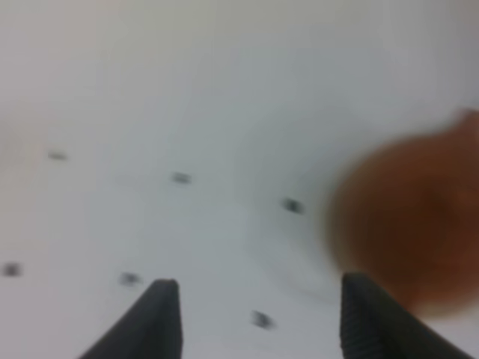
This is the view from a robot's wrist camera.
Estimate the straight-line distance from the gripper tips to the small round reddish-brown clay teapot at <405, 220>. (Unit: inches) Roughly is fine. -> 7 inches
